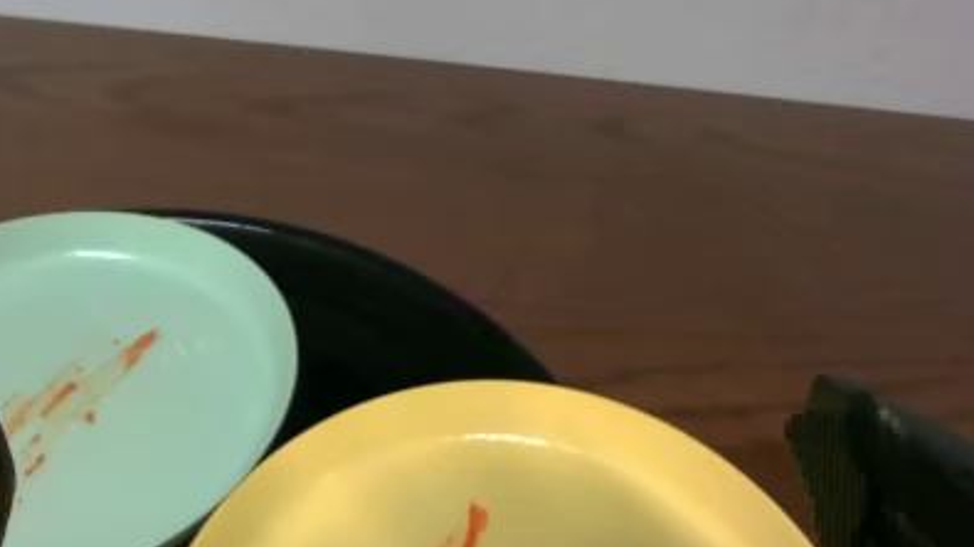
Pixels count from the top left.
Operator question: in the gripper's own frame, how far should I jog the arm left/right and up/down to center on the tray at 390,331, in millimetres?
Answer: 3 millimetres right and 140 millimetres down
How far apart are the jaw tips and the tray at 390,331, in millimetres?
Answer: roughly 257 millimetres
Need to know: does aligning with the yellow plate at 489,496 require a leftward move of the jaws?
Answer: nope
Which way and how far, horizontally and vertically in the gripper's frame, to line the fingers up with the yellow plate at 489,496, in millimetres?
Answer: 36 millimetres right and 142 millimetres down
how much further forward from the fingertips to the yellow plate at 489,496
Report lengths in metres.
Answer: roughly 0.127 metres
